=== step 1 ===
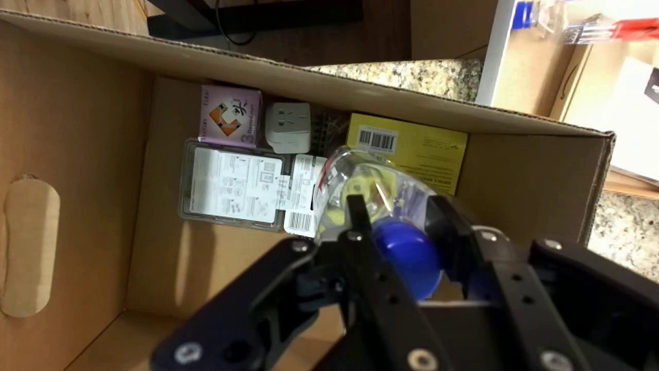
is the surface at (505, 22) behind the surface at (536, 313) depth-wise yes
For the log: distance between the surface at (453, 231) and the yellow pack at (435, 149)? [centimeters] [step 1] Somewhere around 31.8cm.
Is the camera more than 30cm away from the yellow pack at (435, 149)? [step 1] yes
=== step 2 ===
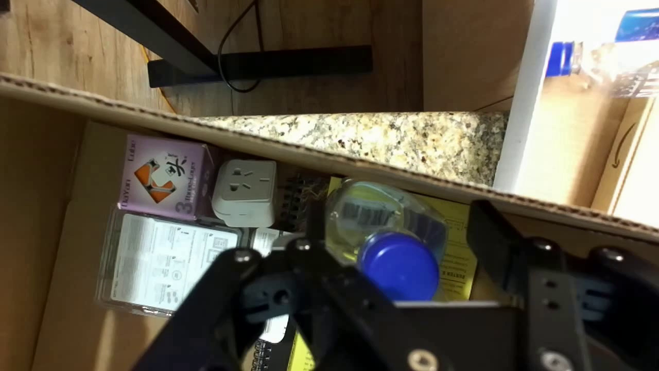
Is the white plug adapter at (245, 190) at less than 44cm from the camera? yes
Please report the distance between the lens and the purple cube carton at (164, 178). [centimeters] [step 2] The depth is 29.6cm.
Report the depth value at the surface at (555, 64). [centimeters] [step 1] Looks like 47.6cm.
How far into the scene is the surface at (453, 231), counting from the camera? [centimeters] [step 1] Maybe 13.7cm.
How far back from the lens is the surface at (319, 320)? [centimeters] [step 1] Somewhere near 50.9cm.
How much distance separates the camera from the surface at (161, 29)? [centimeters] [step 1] Roughly 116.3cm from the viewpoint.
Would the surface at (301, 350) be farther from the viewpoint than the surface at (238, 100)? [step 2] no
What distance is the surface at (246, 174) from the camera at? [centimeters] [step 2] 32.1cm from the camera.
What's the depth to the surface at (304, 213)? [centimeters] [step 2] Roughly 35.2cm.
